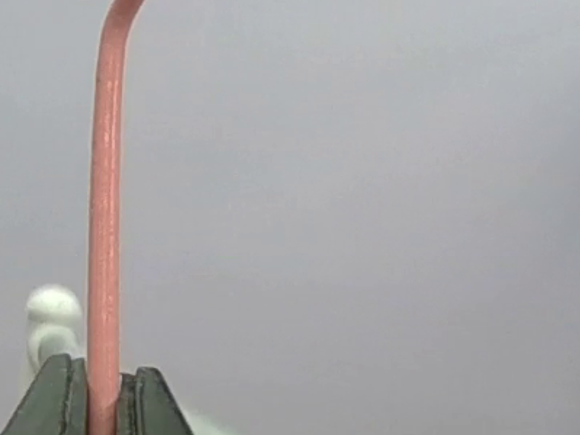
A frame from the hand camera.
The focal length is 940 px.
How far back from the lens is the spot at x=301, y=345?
77.0 centimeters
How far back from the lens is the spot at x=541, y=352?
87.8 centimeters
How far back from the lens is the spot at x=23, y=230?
66.4 centimeters
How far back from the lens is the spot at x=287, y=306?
76.3 centimeters
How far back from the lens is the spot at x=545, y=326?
87.9 centimeters
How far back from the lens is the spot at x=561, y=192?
88.4 centimeters
